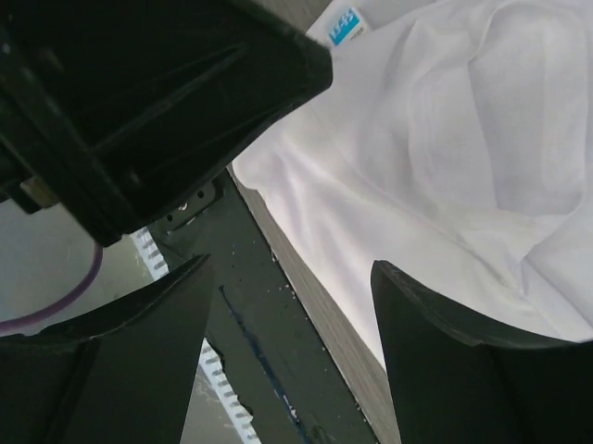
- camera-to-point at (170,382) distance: 99mm
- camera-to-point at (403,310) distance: 103mm
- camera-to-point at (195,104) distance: 93mm
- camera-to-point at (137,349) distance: 78mm
